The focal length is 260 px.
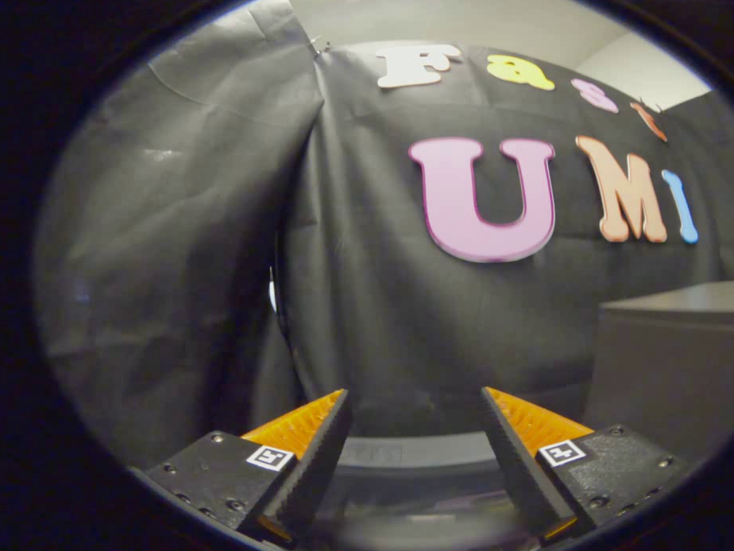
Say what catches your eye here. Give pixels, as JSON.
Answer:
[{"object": "washing machine", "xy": [414, 450]}, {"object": "grey cabinet", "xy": [693, 363]}]

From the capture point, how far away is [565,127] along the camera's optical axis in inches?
13.01

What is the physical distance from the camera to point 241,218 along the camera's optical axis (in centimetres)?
32.0

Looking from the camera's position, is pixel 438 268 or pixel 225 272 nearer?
pixel 225 272

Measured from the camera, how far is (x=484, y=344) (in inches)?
13.45

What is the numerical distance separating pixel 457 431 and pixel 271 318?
0.358 metres

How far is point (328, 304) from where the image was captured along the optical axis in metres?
0.383

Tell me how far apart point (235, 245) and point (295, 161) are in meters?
0.206

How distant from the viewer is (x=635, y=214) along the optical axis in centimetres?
27.6

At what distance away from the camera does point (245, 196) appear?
0.320 m

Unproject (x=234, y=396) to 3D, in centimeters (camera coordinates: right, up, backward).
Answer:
(-19.8, -18.6, -29.6)

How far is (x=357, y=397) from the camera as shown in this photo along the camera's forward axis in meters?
0.368

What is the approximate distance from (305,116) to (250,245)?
12.31 inches

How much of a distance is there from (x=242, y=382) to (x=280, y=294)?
0.164 metres

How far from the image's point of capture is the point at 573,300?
0.311 metres

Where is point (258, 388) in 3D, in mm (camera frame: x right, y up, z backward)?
(-171, -185, -332)

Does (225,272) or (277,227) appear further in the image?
(277,227)
